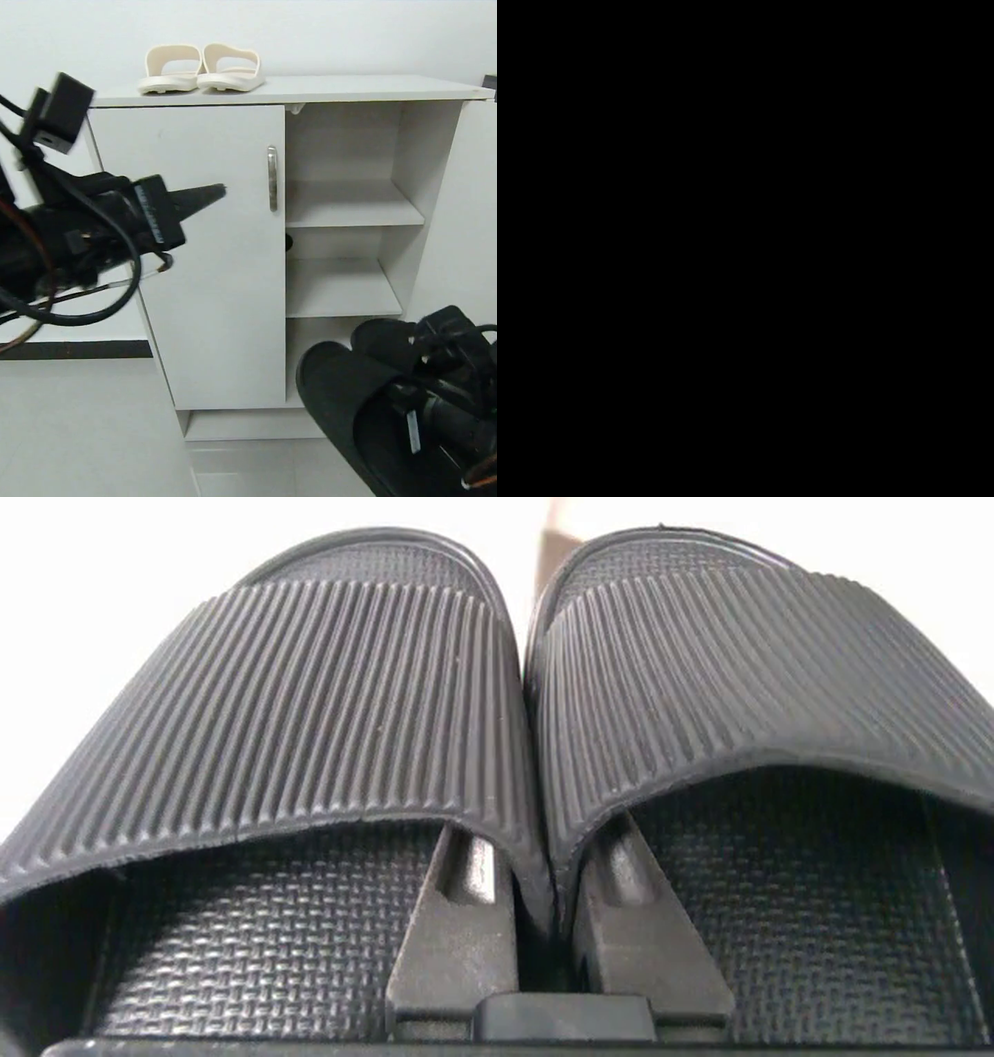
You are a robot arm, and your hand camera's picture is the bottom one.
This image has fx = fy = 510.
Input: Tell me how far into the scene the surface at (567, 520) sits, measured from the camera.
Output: 45.2cm
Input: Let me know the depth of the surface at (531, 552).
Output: 44.1cm
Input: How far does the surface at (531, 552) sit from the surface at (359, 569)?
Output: 33.5cm
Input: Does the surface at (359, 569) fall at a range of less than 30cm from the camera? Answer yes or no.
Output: yes
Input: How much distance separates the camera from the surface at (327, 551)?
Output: 14.7cm
